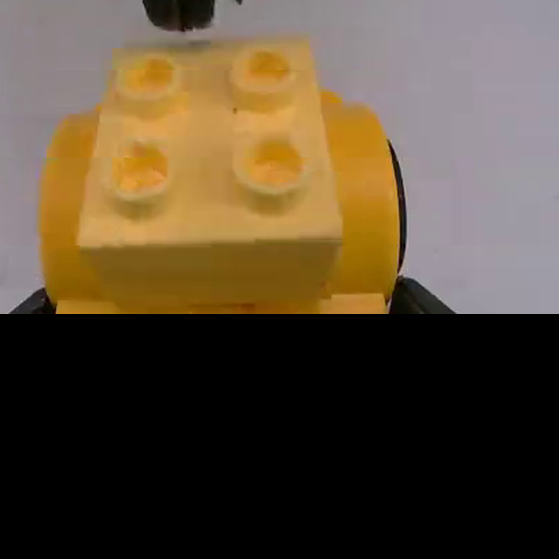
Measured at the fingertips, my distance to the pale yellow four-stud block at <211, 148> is 39 mm.
